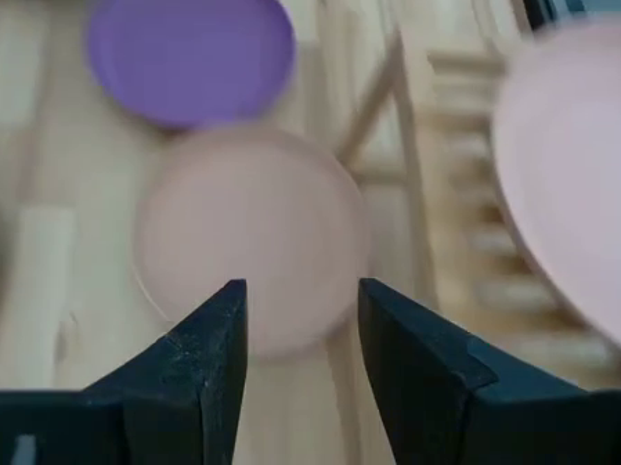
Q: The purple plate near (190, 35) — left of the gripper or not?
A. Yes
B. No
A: A
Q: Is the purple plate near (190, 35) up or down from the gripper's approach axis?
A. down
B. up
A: B
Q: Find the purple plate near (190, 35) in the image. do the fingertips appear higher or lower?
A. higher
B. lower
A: B
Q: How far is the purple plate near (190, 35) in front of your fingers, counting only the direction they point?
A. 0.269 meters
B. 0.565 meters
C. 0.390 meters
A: C
